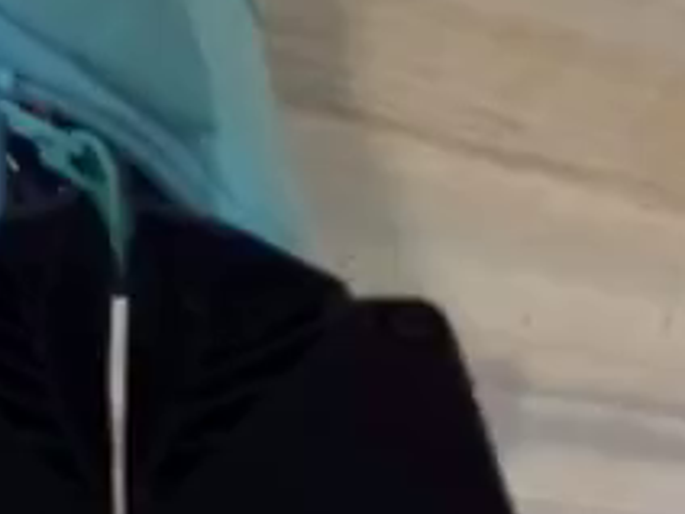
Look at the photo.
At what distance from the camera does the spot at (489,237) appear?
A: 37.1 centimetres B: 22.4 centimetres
A
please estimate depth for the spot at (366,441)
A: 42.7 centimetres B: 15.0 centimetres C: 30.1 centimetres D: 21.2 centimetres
B
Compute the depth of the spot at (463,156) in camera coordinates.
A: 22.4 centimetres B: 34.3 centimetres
B
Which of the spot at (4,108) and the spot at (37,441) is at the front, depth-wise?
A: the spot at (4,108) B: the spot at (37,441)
B
